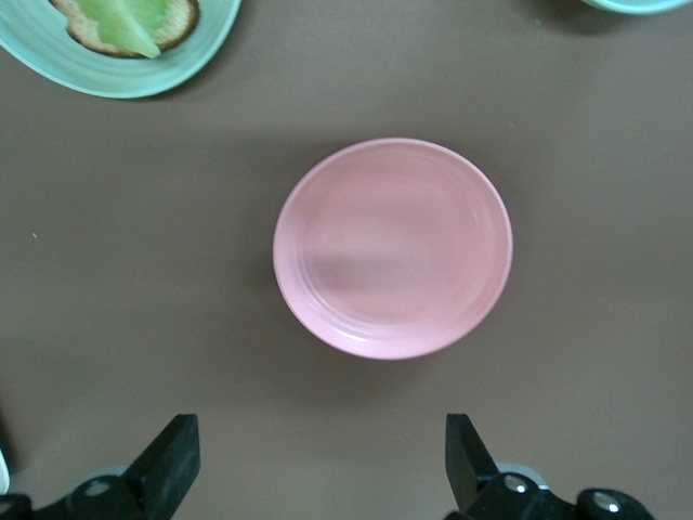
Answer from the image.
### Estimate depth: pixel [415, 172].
33.7 cm

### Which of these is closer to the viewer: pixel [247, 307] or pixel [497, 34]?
pixel [497, 34]

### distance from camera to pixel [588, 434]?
45.8 cm

